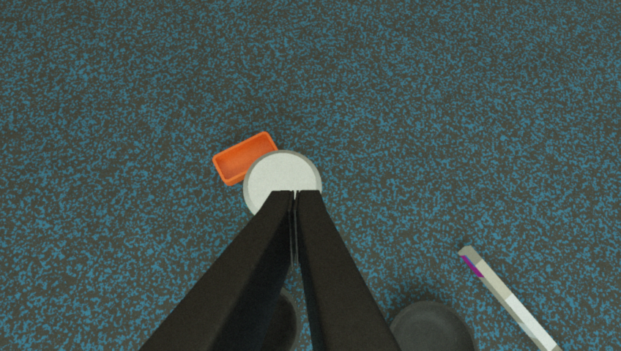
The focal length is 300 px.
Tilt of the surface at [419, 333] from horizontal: 0°
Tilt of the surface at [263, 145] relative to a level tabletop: 0°
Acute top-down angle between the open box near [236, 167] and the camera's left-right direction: 30°
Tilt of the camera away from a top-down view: 17°
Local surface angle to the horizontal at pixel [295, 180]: 0°
